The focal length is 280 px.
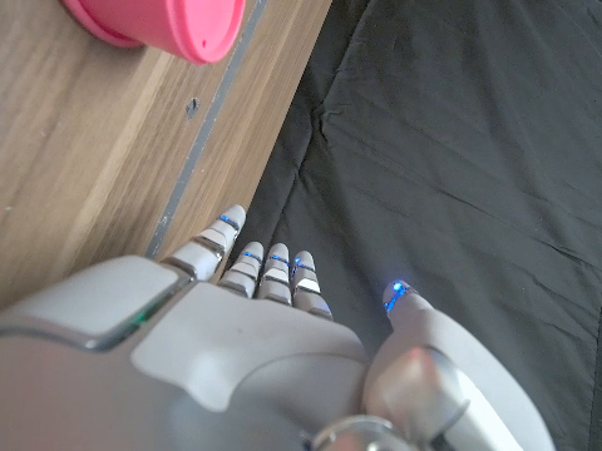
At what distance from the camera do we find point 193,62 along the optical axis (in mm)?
129

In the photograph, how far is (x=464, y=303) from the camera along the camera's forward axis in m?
0.541

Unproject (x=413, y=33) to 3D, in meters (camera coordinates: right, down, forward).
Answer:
(0.272, -0.427, 0.653)

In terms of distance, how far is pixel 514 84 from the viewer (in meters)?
0.654

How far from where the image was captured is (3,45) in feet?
0.328

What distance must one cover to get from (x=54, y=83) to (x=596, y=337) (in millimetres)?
920

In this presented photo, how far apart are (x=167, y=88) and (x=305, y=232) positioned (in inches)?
14.81

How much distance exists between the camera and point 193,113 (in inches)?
8.74

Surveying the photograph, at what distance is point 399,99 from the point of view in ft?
2.020

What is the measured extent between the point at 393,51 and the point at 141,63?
640 millimetres

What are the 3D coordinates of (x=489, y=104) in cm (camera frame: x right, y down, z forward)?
(45.9, -27.1, 63.7)

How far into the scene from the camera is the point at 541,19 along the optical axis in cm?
69.6

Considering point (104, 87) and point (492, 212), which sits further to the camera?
point (492, 212)

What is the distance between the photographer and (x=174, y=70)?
18.4 cm

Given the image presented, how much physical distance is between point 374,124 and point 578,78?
23.69 inches

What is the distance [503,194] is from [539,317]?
26.0 centimetres

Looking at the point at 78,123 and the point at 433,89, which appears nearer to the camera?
the point at 78,123

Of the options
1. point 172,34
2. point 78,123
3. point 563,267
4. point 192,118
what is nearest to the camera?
point 172,34

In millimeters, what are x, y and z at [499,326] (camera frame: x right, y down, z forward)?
(418, 196, 539)

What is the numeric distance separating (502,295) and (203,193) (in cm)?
61.2

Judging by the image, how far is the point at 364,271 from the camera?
21.02 inches

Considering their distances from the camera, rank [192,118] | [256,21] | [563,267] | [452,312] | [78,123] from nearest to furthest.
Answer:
[78,123] < [192,118] < [256,21] < [452,312] < [563,267]

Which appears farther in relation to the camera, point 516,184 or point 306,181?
point 516,184
